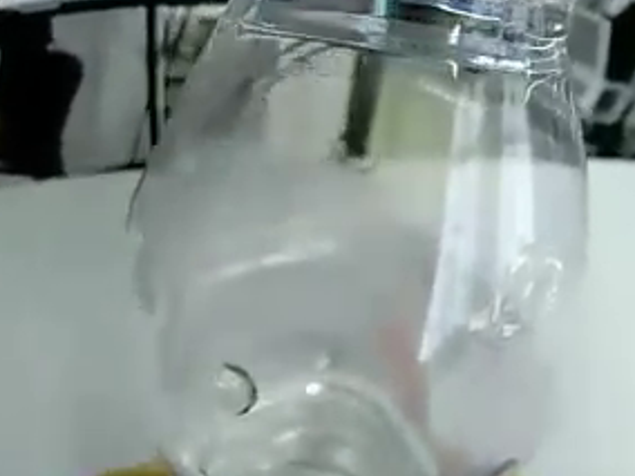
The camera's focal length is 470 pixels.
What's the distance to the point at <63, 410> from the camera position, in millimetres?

166 mm

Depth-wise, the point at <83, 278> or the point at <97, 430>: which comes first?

the point at <97, 430>

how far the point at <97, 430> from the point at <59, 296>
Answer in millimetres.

85 mm

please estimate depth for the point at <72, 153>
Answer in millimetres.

1503 mm

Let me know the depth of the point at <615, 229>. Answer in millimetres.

361 mm

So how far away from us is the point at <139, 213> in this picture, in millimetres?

283 mm

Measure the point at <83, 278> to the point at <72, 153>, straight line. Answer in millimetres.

1508 mm

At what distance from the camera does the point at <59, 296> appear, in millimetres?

218 mm

